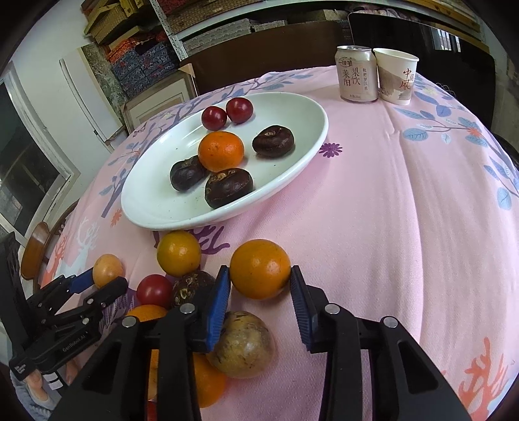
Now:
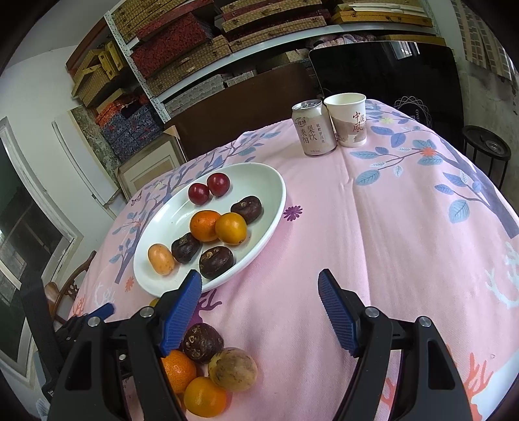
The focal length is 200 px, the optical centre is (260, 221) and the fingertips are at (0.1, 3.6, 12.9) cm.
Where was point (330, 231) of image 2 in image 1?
[376, 176]
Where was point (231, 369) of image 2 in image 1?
[241, 348]
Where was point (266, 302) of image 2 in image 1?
[293, 250]
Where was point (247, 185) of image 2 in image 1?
[275, 115]
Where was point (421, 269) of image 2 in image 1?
[475, 245]
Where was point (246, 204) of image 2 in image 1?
[273, 134]
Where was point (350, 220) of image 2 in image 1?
[399, 170]
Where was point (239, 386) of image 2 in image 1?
[249, 372]
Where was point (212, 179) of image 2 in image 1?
[233, 103]
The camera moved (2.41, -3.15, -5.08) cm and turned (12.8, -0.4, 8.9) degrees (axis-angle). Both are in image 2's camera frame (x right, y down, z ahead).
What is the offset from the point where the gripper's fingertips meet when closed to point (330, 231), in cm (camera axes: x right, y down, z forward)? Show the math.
In image 1: (376, 176)
Lens distortion: too large to triangulate
Depth ≈ 21.1 cm
Right of the camera ≈ 7.6 cm
Down from the camera ≈ 1.1 cm
Offset = (right, down, depth) - fingertips = (7.6, 1.1, 21.1) - (0.1, 3.6, 12.9) = (7.5, -2.5, 8.2) cm
Between the fingers? no
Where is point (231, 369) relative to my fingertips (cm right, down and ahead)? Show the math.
In image 1: (241, 348)
Lens distortion: too large to triangulate
Depth ≈ 11.5 cm
Right of the camera ≈ -2.1 cm
Down from the camera ≈ 10.8 cm
Offset = (right, down, depth) - fingertips = (-2.1, 10.8, 11.5) - (0.1, 3.6, 12.9) = (-2.2, 7.2, -1.4) cm
Between the fingers? no
